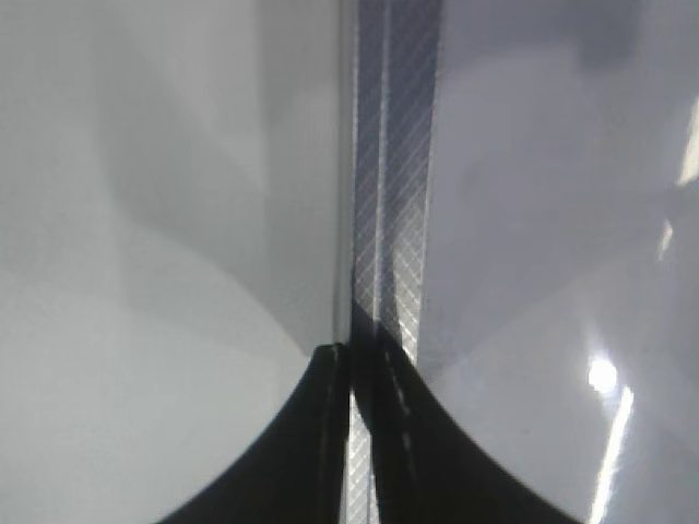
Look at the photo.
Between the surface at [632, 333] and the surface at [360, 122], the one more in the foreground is the surface at [360, 122].
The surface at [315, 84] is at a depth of 10 centimetres.
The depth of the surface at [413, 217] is 10 centimetres.
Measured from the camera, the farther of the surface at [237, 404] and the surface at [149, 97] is the surface at [237, 404].
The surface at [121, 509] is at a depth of 13 centimetres.
